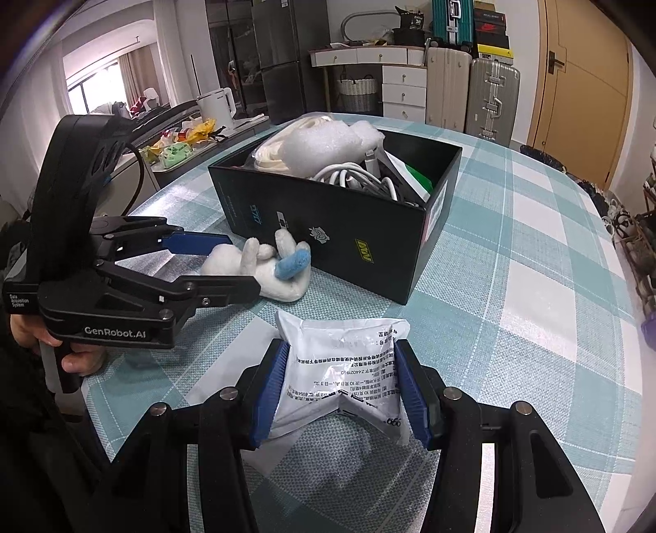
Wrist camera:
How much farther the spot at pixel (306,281) is than the spot at pixel (361,249) from the camera: 2.3 cm.
Of the spot at pixel (156,357) and the spot at pixel (164,194), nearest the camera position is the spot at pixel (156,357).
The 3D distance between the spot at pixel (306,281) and the spot at pixel (361,249) comes to 4.6 cm.
